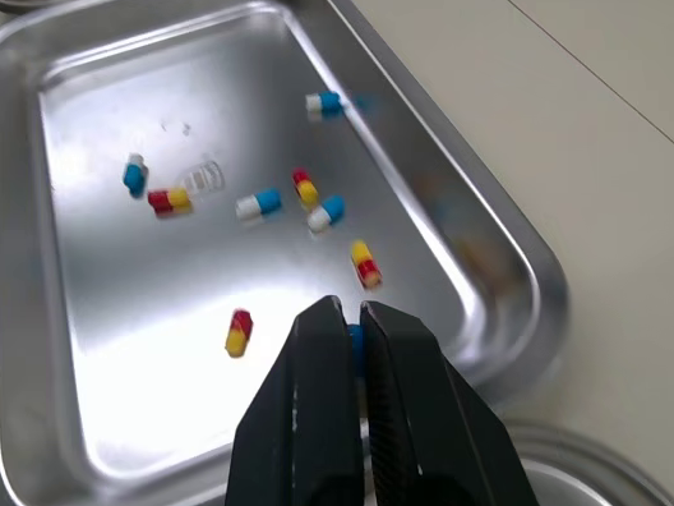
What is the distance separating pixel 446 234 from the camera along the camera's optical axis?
22.0 cm

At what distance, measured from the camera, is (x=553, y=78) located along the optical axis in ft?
0.933

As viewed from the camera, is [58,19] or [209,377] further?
[58,19]

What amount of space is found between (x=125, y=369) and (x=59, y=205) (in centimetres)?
10.2

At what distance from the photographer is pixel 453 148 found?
21.9 centimetres

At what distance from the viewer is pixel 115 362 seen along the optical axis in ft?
0.637

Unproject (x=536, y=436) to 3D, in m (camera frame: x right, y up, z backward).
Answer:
(0.060, -0.055, -0.149)

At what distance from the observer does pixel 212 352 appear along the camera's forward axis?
0.196m

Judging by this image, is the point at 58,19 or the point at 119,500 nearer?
the point at 119,500

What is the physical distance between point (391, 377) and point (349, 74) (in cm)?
23.4

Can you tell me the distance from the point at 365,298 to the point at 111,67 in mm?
224

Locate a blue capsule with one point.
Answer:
(354, 339)

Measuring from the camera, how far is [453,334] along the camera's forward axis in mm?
196

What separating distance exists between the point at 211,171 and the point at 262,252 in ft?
0.193

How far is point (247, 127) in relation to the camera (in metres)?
0.270

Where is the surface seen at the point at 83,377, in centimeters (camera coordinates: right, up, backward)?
(-10.1, -4.9, -19.1)

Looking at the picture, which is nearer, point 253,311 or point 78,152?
point 253,311

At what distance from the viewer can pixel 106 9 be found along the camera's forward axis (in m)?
0.301
